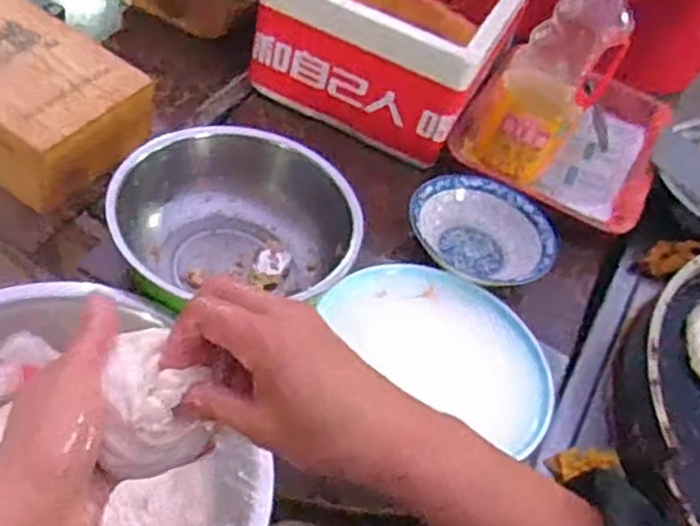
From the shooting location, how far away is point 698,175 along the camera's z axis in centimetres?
110.9

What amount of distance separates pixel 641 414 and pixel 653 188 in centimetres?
38.4

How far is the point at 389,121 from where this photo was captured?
1030mm

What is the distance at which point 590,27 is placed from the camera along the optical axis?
36.70 inches

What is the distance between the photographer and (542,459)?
83.3 cm

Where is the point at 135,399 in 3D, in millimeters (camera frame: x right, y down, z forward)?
(-104, 66, 346)

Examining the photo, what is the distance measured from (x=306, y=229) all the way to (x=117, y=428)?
1.781ft

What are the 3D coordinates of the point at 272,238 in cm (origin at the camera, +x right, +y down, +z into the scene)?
(-9.7, -2.9, 89.6)

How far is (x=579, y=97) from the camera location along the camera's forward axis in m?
0.99

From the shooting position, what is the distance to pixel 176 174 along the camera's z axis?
0.86 m

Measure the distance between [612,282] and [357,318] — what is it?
0.36m

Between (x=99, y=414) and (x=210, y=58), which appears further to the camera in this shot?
(x=210, y=58)

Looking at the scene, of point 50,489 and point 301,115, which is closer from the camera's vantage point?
point 50,489

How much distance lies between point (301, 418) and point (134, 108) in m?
0.66

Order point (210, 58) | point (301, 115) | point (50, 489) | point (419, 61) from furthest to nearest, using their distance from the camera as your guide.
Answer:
point (210, 58) → point (301, 115) → point (419, 61) → point (50, 489)

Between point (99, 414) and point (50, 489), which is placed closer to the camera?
point (50, 489)

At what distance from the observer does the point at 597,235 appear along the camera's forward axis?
39.45 inches

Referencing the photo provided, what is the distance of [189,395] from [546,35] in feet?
2.53

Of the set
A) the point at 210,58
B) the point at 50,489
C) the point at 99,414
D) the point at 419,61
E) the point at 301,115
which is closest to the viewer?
the point at 50,489

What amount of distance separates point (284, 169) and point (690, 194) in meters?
0.59

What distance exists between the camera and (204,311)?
345 millimetres

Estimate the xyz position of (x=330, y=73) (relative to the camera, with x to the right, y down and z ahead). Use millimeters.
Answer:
(-31, -257, 1024)

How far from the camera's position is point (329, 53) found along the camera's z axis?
1.01 meters
